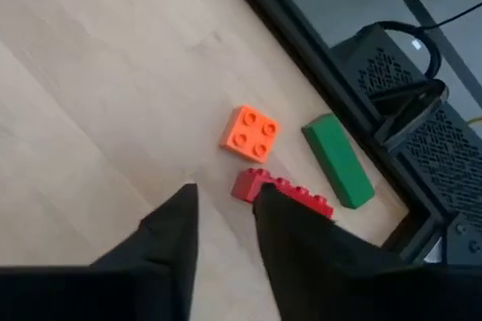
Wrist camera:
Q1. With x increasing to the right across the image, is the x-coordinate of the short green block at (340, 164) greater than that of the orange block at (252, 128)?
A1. Yes

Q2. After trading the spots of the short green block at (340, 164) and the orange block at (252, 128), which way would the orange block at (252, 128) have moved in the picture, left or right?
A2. Right

